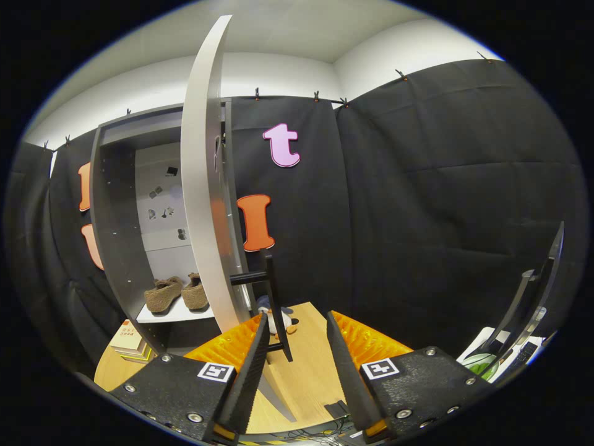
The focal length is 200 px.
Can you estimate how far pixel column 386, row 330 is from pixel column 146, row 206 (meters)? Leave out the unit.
1.307
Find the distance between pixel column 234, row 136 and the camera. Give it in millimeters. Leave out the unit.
927
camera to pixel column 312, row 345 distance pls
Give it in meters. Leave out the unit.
0.604
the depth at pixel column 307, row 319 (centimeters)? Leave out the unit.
79.2
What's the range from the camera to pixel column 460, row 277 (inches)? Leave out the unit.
20.9
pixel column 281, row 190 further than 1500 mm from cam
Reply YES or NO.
NO
